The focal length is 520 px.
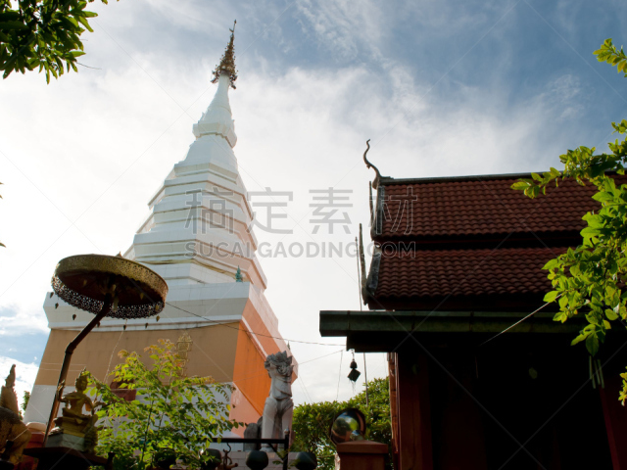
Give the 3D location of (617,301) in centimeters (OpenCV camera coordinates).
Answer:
(195, 42, 339)

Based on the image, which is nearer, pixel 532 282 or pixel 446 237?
pixel 532 282

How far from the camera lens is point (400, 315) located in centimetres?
480

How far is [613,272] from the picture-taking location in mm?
3289

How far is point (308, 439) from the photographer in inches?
710

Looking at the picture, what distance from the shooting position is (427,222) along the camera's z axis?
24.0 feet

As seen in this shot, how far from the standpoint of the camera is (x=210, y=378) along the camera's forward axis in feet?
20.7

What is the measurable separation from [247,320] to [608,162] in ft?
37.3

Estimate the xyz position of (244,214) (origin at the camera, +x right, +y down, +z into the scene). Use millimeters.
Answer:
(-2508, -730, 18694)

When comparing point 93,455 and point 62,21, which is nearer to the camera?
point 62,21

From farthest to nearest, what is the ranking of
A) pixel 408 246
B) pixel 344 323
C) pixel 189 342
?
pixel 189 342 → pixel 408 246 → pixel 344 323

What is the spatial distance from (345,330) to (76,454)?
2738 millimetres

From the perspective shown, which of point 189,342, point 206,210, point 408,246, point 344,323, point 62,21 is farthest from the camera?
point 206,210

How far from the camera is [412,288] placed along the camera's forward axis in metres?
5.71

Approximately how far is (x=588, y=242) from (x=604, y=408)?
2267mm

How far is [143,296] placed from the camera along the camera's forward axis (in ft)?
22.9

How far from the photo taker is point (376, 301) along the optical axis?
569cm

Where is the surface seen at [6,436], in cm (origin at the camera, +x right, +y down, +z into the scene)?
(-324, 212, 542)

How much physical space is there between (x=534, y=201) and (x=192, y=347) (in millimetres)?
8989

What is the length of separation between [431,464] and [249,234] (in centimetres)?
1475

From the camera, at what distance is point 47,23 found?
307 cm

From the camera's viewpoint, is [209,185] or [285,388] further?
[209,185]

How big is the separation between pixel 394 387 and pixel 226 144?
1522 centimetres
